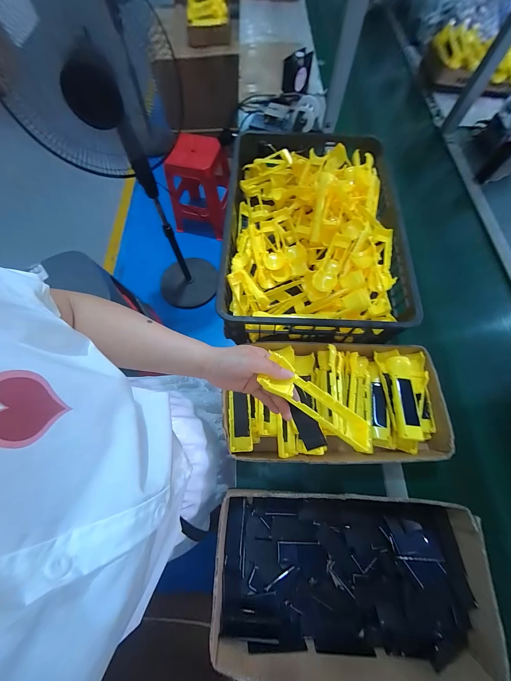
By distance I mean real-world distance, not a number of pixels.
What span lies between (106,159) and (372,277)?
0.852 meters

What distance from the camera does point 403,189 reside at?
1.423 m

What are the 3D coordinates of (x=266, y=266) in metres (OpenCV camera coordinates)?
(0.027, -0.182, 0.599)

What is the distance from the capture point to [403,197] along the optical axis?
1.442 m

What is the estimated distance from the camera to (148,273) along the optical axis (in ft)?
5.346

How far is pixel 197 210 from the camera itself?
1541 mm

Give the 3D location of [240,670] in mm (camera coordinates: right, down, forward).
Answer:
(-21, 467, 344)

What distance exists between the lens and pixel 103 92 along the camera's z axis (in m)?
0.608

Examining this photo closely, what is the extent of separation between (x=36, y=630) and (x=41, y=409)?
0.120 meters

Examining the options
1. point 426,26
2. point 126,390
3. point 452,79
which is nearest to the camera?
point 126,390

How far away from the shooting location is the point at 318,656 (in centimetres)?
37.4

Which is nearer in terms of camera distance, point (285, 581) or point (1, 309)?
point (1, 309)

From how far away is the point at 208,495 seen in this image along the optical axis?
45.9 centimetres

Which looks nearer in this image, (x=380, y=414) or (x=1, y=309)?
(x=1, y=309)

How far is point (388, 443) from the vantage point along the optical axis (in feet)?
1.612

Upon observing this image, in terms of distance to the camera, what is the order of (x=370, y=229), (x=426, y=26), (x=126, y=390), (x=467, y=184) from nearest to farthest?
(x=126, y=390), (x=370, y=229), (x=467, y=184), (x=426, y=26)

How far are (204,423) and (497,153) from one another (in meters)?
1.231

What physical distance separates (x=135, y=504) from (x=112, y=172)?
94.9 cm

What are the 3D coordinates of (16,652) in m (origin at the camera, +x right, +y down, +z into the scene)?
(-0.124, 0.162, 0.127)

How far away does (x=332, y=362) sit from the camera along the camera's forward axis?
492 millimetres

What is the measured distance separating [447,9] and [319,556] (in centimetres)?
224.2

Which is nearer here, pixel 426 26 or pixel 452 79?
pixel 452 79

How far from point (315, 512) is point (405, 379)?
31.8 cm
